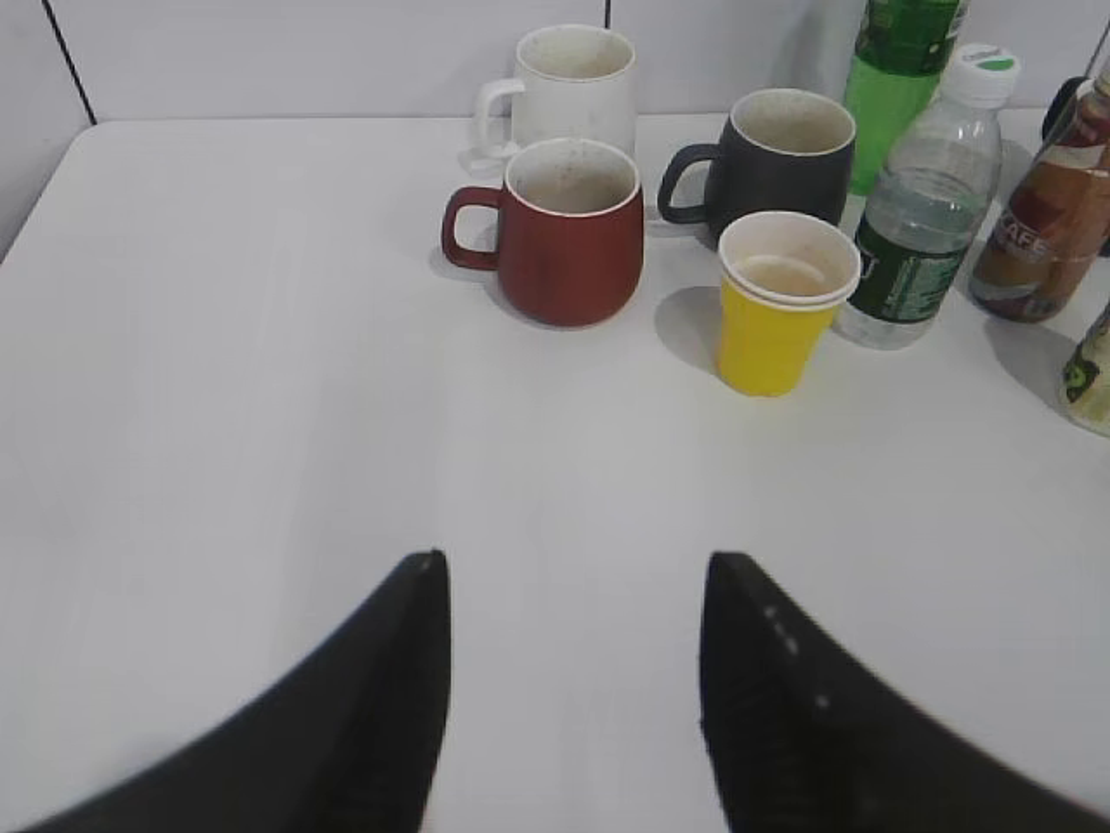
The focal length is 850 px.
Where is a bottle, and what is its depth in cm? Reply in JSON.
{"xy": [939, 181], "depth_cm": 42.6}
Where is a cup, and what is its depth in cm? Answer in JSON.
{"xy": [568, 255], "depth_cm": 47.0}
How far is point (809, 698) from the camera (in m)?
0.080
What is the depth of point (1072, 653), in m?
0.374
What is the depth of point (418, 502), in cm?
41.9
